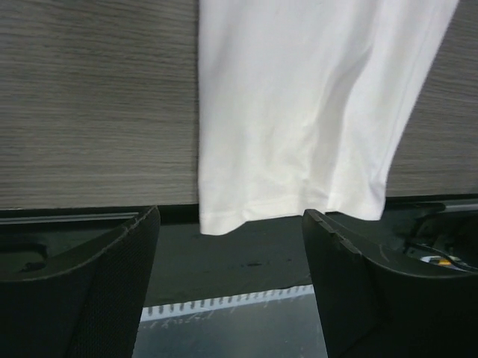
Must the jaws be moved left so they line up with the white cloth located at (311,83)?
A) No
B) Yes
A)

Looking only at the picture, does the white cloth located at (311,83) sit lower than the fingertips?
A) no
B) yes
A)

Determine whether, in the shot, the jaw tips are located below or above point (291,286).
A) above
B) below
A)

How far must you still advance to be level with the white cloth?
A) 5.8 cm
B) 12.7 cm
B)

